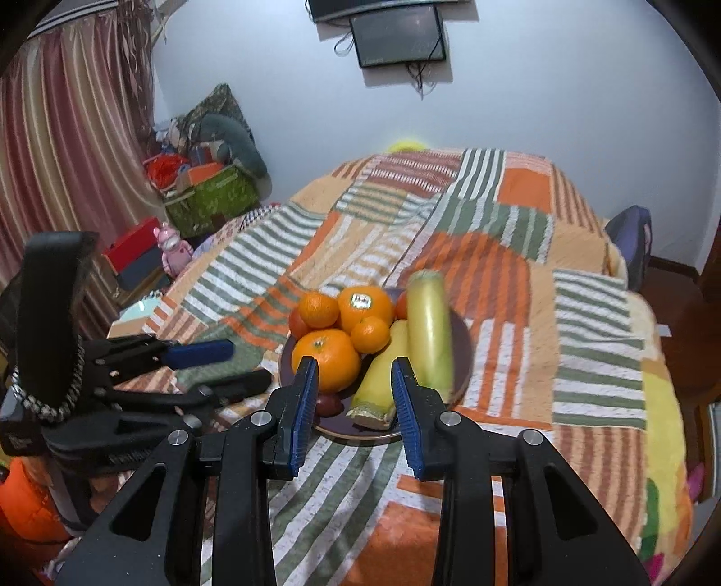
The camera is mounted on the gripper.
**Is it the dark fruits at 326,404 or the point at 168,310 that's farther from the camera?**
the point at 168,310

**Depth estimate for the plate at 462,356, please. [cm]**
23.6 cm

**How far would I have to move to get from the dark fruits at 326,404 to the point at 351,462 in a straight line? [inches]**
2.1 in

